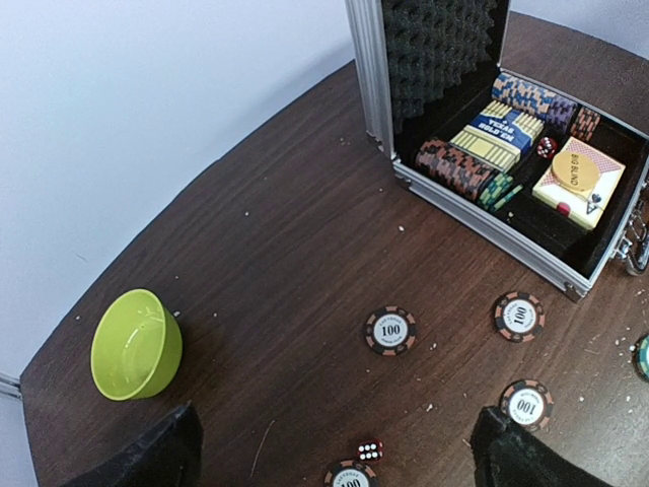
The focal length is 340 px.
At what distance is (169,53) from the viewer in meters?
0.34

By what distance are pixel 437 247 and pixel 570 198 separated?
0.422ft

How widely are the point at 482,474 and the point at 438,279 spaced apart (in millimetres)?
204

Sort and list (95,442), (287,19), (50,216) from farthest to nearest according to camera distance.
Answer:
(287,19) > (50,216) > (95,442)

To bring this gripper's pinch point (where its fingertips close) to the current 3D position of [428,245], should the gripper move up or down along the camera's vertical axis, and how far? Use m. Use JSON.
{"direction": "up", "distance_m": 0.061}

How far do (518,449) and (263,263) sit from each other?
30.1cm

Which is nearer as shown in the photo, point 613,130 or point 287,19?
point 613,130

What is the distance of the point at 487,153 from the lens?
0.957 feet

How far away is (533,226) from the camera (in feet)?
0.82

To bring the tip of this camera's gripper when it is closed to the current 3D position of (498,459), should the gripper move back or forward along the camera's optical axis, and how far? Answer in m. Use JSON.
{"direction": "back", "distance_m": 0.019}

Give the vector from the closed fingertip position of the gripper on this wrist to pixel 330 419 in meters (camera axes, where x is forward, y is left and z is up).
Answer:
(0.151, 0.004, -0.075)

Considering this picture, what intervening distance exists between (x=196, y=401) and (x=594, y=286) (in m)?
0.37

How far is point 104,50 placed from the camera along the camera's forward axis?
28.8cm

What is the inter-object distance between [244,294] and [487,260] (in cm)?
22.8

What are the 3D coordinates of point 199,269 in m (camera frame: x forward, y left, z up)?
(0.366, 0.152, -0.017)

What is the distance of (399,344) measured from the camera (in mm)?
252

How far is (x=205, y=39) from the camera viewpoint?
0.36 metres

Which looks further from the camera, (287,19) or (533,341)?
(287,19)

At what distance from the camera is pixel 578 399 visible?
0.19 meters

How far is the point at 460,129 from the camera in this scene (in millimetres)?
316

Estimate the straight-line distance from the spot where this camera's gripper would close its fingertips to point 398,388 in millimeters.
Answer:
163

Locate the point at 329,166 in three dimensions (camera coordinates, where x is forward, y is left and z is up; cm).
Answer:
(38.2, 0.5, 10.0)

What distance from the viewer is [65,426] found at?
314 mm

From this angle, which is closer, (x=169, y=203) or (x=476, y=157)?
(x=476, y=157)

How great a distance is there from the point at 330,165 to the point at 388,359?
0.23 meters

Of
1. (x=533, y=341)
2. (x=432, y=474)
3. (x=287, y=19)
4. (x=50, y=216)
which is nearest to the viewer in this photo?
(x=432, y=474)

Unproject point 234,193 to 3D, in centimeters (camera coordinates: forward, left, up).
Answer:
(41.1, 12.4, 7.6)
